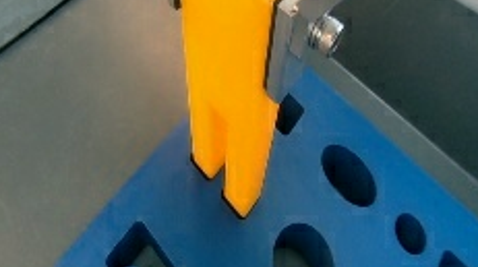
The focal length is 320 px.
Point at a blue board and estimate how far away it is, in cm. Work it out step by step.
Pixel: (396, 263)
Endpoints: (96, 218), (474, 218)
Apparent size = 474 - 96 = 378 px
Actual size ≈ 27.5 cm
Depth = focal length * actual size / apparent size = 320 * 27.5 / 378 = 23.3 cm
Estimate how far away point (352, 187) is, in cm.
27.3
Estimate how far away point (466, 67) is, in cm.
27.7
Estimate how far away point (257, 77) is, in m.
0.14
